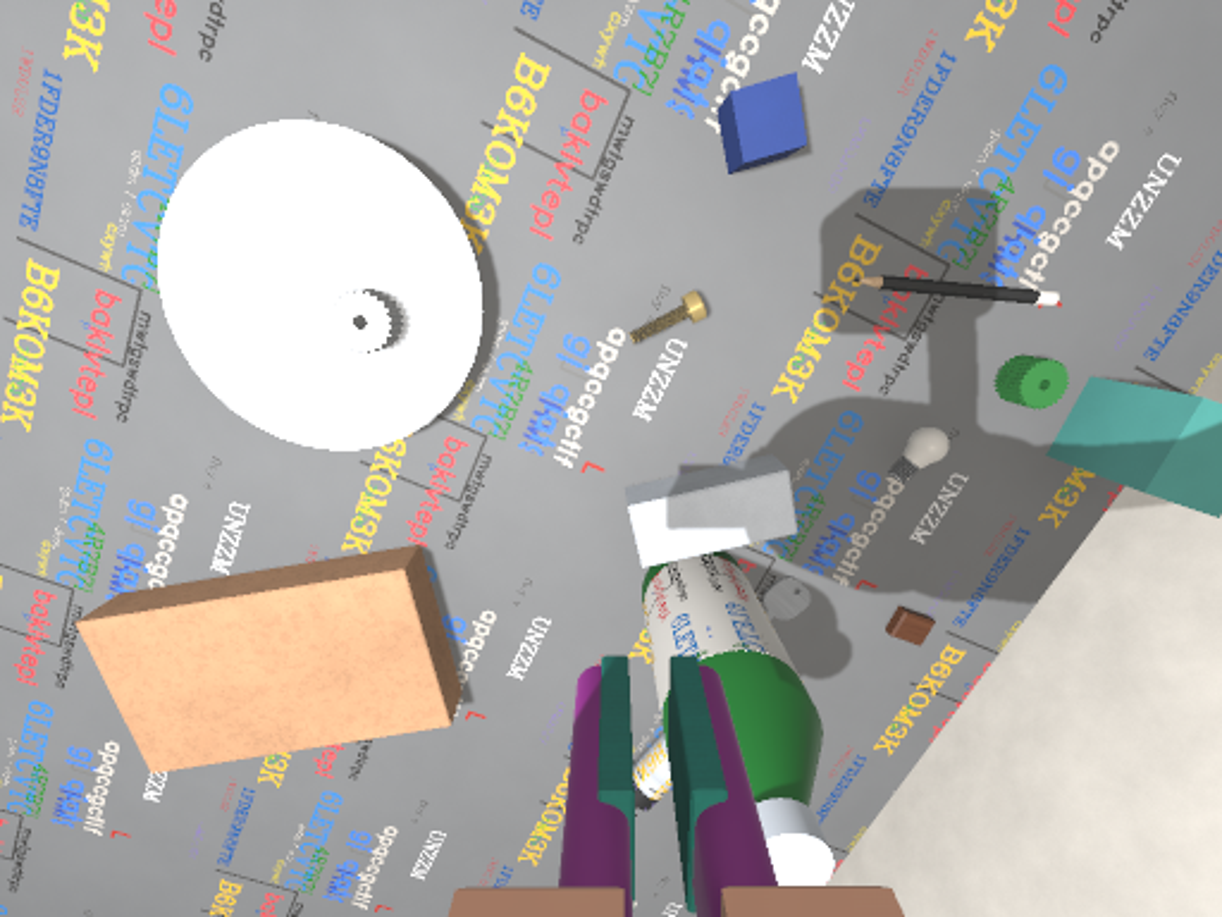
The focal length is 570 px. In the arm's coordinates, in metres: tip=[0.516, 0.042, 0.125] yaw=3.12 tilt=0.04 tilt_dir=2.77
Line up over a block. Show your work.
Block: pixel (712, 509)
Going straight down, the gripper lands at: (609, 428)
Offset right in the image ≈ 0.053 m
Offset up in the image ≈ -0.038 m
Image right, in the arm's axes = (cos(yaw), sin(yaw)) = (cos(3.12), sin(3.12)) = (-1.000, 0.022)
Image up, in the arm's axes = (-sin(yaw), cos(yaw)) = (-0.022, -1.000)
Move = offset right × image right + offset up × image up = 0.053 × (-1.000, 0.022) + (-0.038) × (-0.022, -1.000) = (-0.052, 0.039) m
Target = tip + move = (0.516, 0.042) + (-0.052, 0.039) = (0.464, 0.081) m
Length of the move = √((-0.052)² + 0.039²) = 0.065 m
Lined up to begin with (within 0.02 m)? 0.065 ≥ 0.02, so no
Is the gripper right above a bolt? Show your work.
Bolt: pixel (671, 318)
Going straight down, the gripper lands at: (609, 428)
Offset right in the image ≈ 0.033 m
Offset up in the image ≈ 0.060 m
Image right, in the arm's axes = (cos(yaw), sin(yaw)) = (cos(3.12), sin(3.12)) = (-1.000, 0.022)
Image up, in the arm's axes = (-sin(yaw), cos(yaw)) = (-0.022, -1.000)
Move = offset right × image right + offset up × image up = 0.033 × (-1.000, 0.022) + 0.060 × (-0.022, -1.000) = (-0.034, -0.059) m
Target = tip + move = (0.516, 0.042) + (-0.034, -0.059) = (0.482, -0.017) m
Length of the move = √((-0.034)² + (-0.059)²) = 0.068 m
Lined up (within 0.02 m)? 0.068 ≥ 0.02, so no
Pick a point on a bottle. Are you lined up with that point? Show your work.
Bottle: pixel (757, 693)
Going straight down, the gripper lands at: (609, 428)
Offset right in the image ≈ 0.053 m
Offset up in the image ≈ -0.075 m
Image right, in the arm's axes = (cos(yaw), sin(yaw)) = (cos(3.12), sin(3.12)) = (-1.000, 0.022)
Image up, in the arm's axes = (-sin(yaw), cos(yaw)) = (-0.022, -1.000)
Move = offset right × image right + offset up × image up = 0.053 × (-1.000, 0.022) + (-0.075) × (-0.022, -1.000) = (-0.051, 0.076) m
Target = tip + move = (0.516, 0.042) + (-0.051, 0.076) = (0.465, 0.118) m
Length of the move = √((-0.051)² + 0.076²) = 0.092 m
Lined up (within 0.02 m)? 0.092 ≥ 0.02, so no
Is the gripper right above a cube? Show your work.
Cube: pixel (762, 122)
Going straight down, the gripper lands at: (609, 428)
Offset right in the image ≈ 0.068 m
Offset up in the image ≈ 0.143 m
Image right, in the arm's axes = (cos(yaw), sin(yaw)) = (cos(3.12), sin(3.12)) = (-1.000, 0.022)
Image up, in the arm's axes = (-sin(yaw), cos(yaw)) = (-0.022, -1.000)
Move = offset right × image right + offset up × image up = 0.068 × (-1.000, 0.022) + 0.143 × (-0.022, -1.000) = (-0.071, -0.142) m
Target = tip + move = (0.516, 0.042) + (-0.071, -0.142) = (0.445, -0.100) m
Length of the move = √((-0.071)² + (-0.142)²) = 0.159 m
Lined up (within 0.02 m)? 0.159 ≥ 0.02, so no
